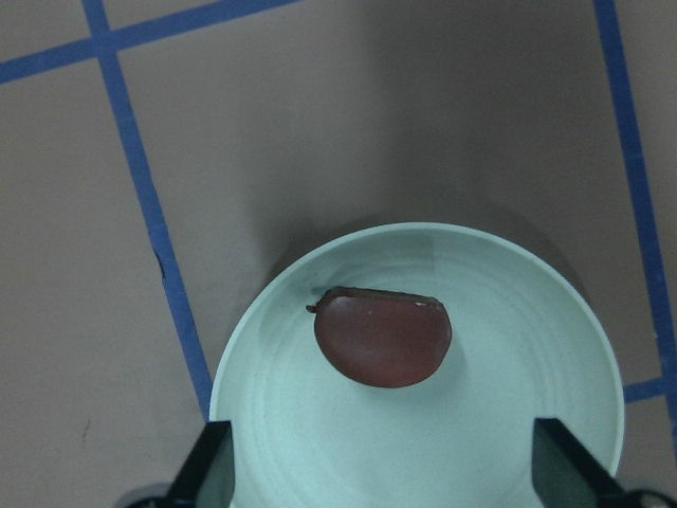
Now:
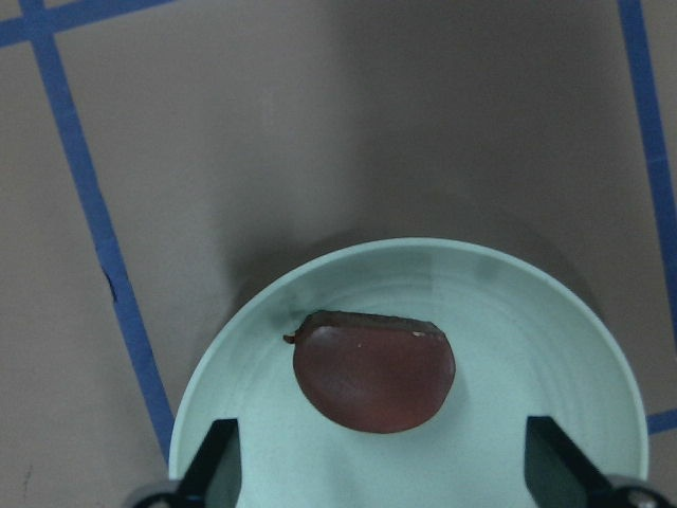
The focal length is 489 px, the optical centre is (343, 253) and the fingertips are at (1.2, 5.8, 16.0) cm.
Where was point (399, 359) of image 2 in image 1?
[404, 324]
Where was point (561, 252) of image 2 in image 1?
[549, 238]
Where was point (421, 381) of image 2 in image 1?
[422, 343]
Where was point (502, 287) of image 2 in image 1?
[496, 267]
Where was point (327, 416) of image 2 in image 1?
[343, 373]
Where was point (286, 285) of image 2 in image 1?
[307, 263]
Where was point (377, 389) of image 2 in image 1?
[385, 350]
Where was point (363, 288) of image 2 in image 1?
[375, 267]
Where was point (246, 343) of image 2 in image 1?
[274, 314]
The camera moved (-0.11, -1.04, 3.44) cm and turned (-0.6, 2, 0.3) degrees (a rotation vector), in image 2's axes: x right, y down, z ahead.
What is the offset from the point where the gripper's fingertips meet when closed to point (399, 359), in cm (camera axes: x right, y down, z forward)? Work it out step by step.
In image 1: (404, 324)
Lens distortion: small
Corrected for the turn = (404, 324) rotated by (0.6, -2, -0.3) degrees = (387, 318)
Shift in y = 318 − 359 = -41 px
Pixels from centre = 318 − 253 = 65 px
Depth = (focal length × move down − pixels from centre × move ahead) ÷ shift = (489 × (-1.04) − 65 × 3.44) ÷ (-41) = (-508.56 − 223.6) ÷ (-41) = -732.16 ÷ (-41) = 17.9 cm
Right of the camera = (x − centre x) × depth ÷ focal length = (399 − 343) × 17.9 ÷ 489 = 2.0 cm
Down from the camera = (y − centre y) × depth ÷ focal length = (359 − 253) × 17.9 ÷ 489 = 3.9 cm
From the fingertips = (right, down, depth) − fingertips = (2.0, 3.9, 17.9) − (1.2, 5.8, 16.0) = (0.8, -1.9, 1.9) cm
Between the fingers? no
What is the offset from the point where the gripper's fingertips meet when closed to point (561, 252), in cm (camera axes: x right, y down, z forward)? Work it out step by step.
In image 1: (549, 238)
Lens distortion: small
Corrected for the turn = (549, 238) rotated by (0.6, -2, -0.3) degrees = (529, 232)
Shift in x = 529 − 561 = -32 px
Pixels from centre = 529 − 343 = 186 px
Depth = (focal length × move right − pixels from centre × move ahead) ÷ shift = (489 × (-0.11) − 186 × 3.44) ÷ (-32) = (-53.79 − 639.84) ÷ (-32) = -693.63 ÷ (-32) = 21.7 cm
Right of the camera = (x − centre x) × depth ÷ focal length = (561 − 343) × 21.7 ÷ 489 = 9.7 cm
Down from the camera = (y − centre y) × depth ÷ focal length = (252 − 253) × 21.7 ÷ 489 = 0.0 cm
From the fingertips = (right, down, depth) − fingertips = (9.7, 0.0, 21.7) − (1.2, 5.8, 16.0) = (8.5, -5.8, 5.7) cm
Between the fingers? no
